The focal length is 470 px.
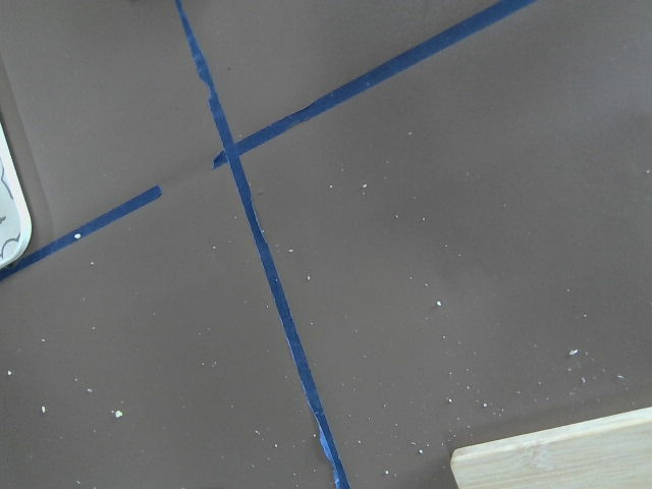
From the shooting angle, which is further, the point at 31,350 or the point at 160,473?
the point at 31,350

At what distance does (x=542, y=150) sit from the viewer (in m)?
0.274

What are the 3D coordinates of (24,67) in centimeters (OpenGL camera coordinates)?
(-27.8, 16.1, -43.0)

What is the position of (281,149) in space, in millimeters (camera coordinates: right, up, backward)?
(-33, 67, -336)

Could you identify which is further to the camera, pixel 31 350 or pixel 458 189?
pixel 31 350

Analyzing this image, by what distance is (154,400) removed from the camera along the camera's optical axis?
0.394 metres

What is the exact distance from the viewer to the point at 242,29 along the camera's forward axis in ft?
1.125

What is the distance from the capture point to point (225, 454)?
0.370 meters

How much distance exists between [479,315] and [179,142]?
0.839 ft

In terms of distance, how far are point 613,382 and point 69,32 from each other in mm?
487

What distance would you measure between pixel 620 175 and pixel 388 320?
0.525ft

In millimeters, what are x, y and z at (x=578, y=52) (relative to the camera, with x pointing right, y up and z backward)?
(141, 107, -264)

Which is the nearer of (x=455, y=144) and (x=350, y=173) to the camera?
(x=455, y=144)

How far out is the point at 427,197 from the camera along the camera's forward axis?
0.300 metres

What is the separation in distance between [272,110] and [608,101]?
0.690 feet

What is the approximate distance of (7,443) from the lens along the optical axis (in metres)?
0.469

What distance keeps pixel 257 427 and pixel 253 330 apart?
0.074 m

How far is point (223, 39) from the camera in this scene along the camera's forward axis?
0.349 metres

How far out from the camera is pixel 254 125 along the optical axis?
344mm

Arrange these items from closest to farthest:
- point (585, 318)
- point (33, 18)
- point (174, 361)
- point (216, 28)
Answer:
1. point (585, 318)
2. point (216, 28)
3. point (174, 361)
4. point (33, 18)

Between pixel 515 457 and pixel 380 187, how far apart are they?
182 mm

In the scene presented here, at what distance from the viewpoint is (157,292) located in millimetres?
387

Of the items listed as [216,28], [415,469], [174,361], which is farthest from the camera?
[174,361]
